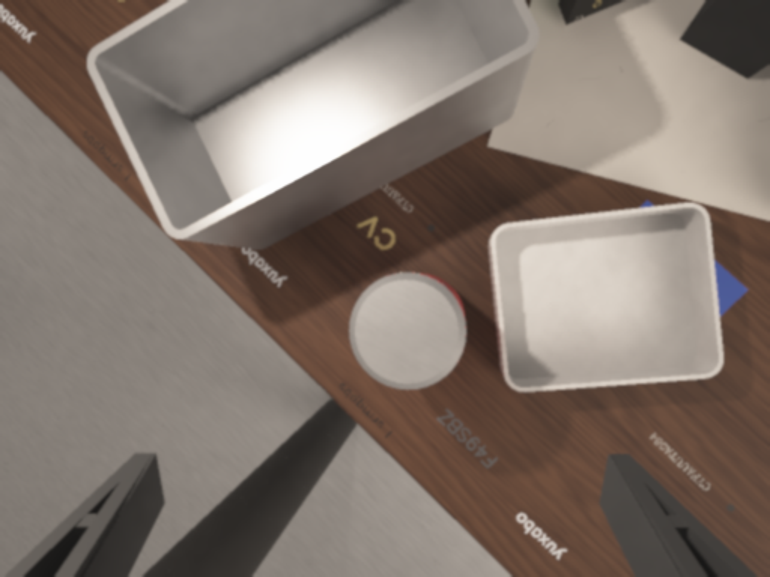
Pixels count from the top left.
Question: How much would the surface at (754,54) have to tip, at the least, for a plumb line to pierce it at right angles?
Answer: 90°

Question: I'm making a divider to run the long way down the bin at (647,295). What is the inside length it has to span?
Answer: 14 cm

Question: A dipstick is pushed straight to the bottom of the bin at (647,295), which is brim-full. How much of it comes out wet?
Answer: 3 cm

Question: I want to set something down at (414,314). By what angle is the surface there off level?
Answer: 0°

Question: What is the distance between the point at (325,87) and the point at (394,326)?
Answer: 22 cm

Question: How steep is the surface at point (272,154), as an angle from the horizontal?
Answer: 0°

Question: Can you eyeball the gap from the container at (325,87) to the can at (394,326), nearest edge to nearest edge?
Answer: 7 cm

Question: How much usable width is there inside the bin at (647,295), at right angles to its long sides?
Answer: 11 cm

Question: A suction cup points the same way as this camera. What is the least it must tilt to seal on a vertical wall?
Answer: 82°

